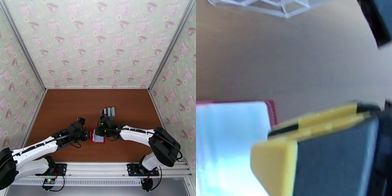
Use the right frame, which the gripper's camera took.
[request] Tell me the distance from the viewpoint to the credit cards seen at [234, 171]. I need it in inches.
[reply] around 7.0 in
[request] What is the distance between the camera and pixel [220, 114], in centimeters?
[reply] around 17.9 cm
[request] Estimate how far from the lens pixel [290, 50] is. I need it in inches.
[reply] around 10.5 in
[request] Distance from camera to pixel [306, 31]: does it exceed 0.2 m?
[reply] yes
